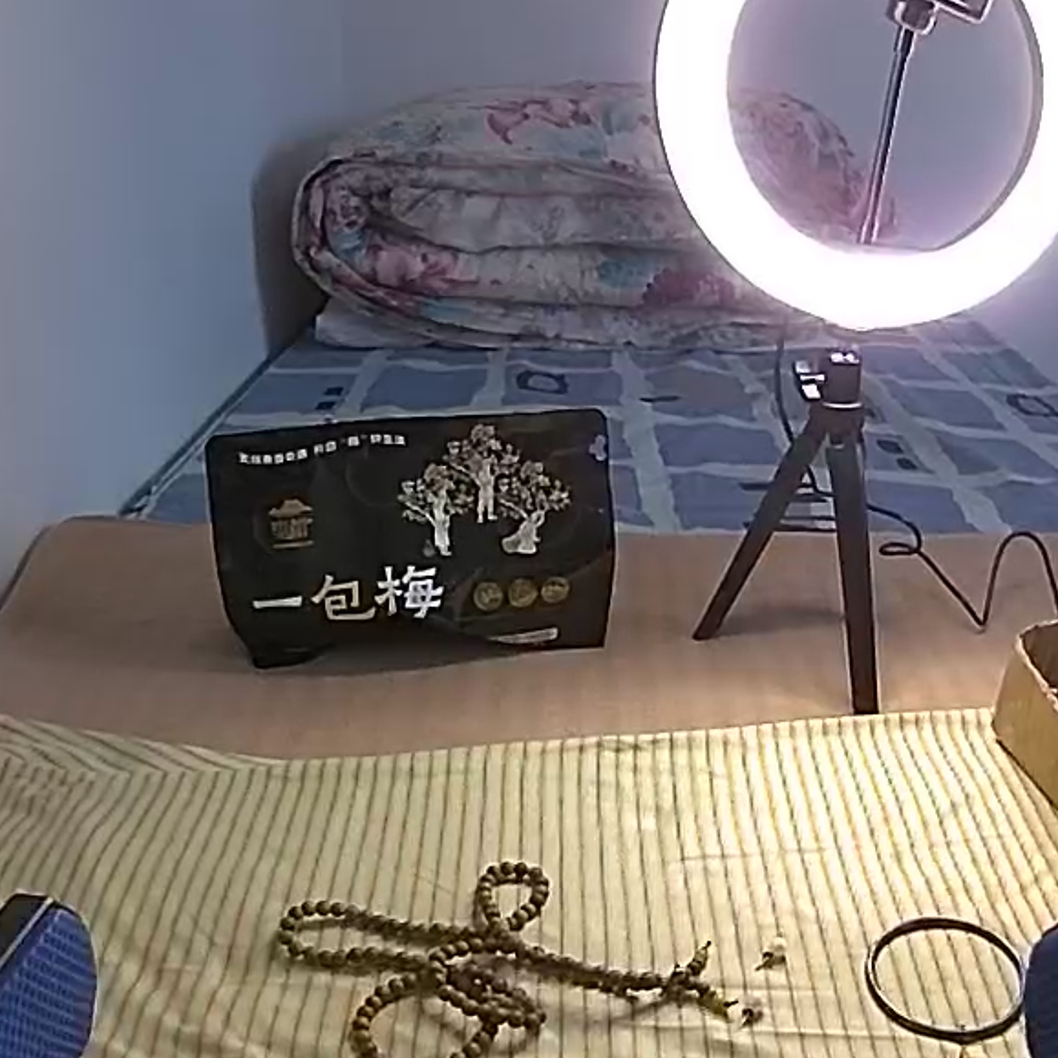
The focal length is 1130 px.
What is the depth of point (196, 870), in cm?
48.2
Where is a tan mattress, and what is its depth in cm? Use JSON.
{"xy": [106, 631], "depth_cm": 68.5}
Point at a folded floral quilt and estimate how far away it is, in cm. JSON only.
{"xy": [508, 220], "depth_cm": 129.8}
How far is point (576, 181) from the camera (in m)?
1.270
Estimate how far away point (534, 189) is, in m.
1.282
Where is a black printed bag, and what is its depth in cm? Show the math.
Location: (412, 539)
Endpoints: (212, 550), (615, 524)
Size in the image = √((615 − 212)² + (550 − 524)²) = 404 px
Real size ≈ 23.2 cm
Depth = focal length × real size ÷ size in the image = 1130 × 23.2 ÷ 404 = 64.9 cm
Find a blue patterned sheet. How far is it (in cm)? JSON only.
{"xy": [983, 430], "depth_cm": 113.5}
